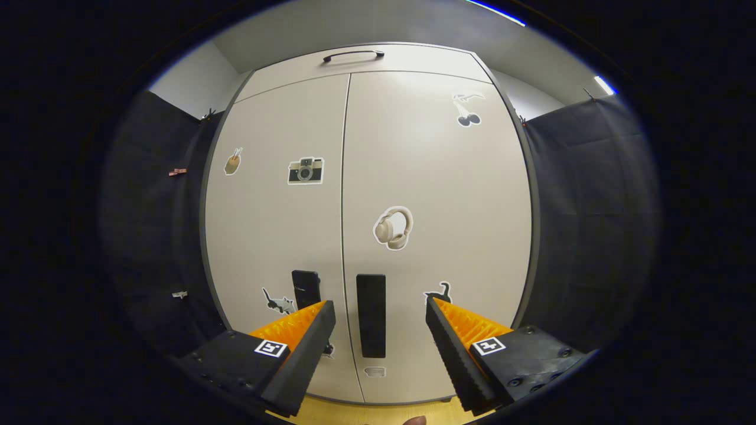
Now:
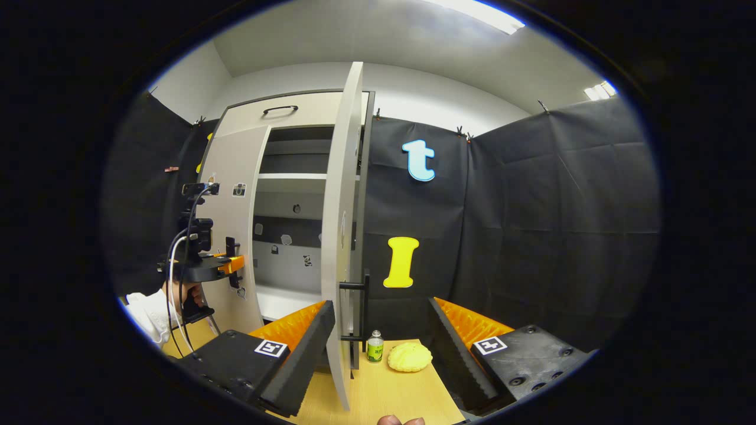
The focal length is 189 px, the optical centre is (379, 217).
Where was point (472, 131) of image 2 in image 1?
[523, 115]
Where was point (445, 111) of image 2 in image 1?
hidden
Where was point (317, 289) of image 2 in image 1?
hidden
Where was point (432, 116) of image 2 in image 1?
hidden
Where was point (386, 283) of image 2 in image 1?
hidden
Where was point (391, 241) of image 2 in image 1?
hidden
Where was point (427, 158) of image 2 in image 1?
hidden
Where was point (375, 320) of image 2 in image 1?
hidden
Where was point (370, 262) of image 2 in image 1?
hidden
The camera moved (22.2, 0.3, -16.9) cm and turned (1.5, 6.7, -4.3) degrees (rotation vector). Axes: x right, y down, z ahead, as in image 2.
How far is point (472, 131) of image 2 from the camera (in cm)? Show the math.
In image 1: (523, 115)
Lens distortion: too large to triangulate
Estimated depth ≈ 102.7 cm
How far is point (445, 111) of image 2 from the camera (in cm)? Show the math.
In image 1: hidden, so can't triangulate
Estimated depth ≈ 102.1 cm
